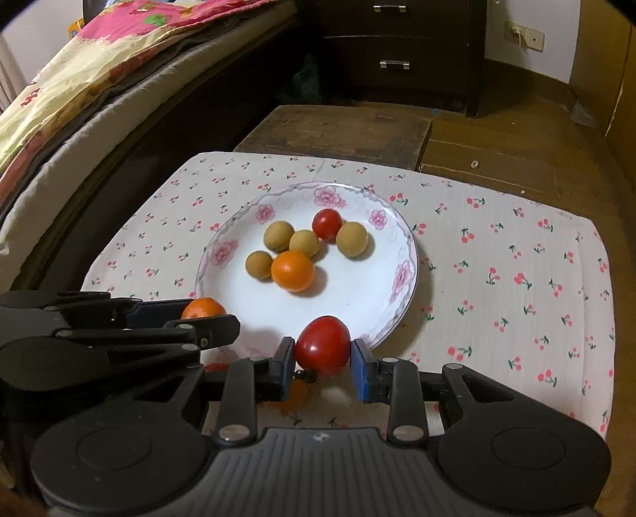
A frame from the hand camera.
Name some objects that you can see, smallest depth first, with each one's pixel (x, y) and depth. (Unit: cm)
1. orange tomato: [203, 307], 18.1 cm
2. white cherry print tablecloth: [516, 291], 21.6 cm
3. orange tomato: [293, 271], 23.3 cm
4. white floral plate: [371, 292], 23.6 cm
5. brown longan fruit: [352, 238], 24.5 cm
6. brown longan fruit: [258, 264], 25.2 cm
7. brown longan fruit: [306, 241], 25.3 cm
8. brown longan fruit: [277, 236], 26.2 cm
9. bed: [206, 90], 47.8 cm
10. dark wooden drawer cabinet: [431, 53], 64.8 cm

